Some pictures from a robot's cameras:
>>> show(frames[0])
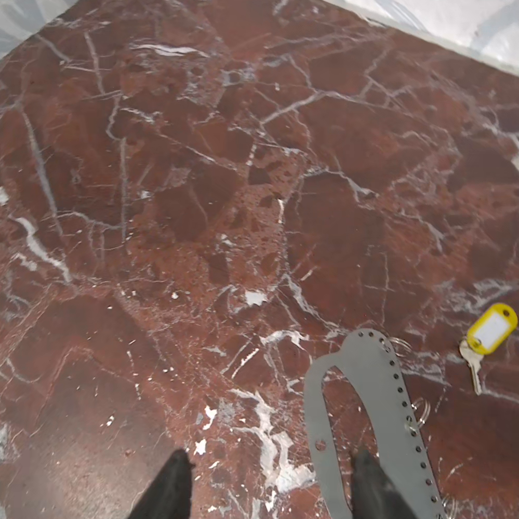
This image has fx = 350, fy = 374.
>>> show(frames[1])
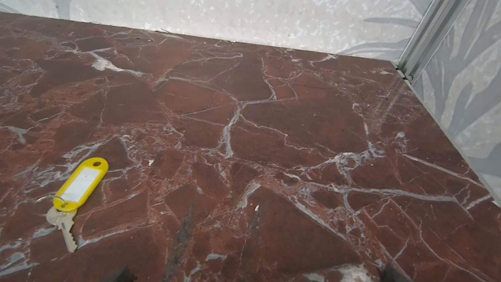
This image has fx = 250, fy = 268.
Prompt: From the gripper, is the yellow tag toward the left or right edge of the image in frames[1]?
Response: left

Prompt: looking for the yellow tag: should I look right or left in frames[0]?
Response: right

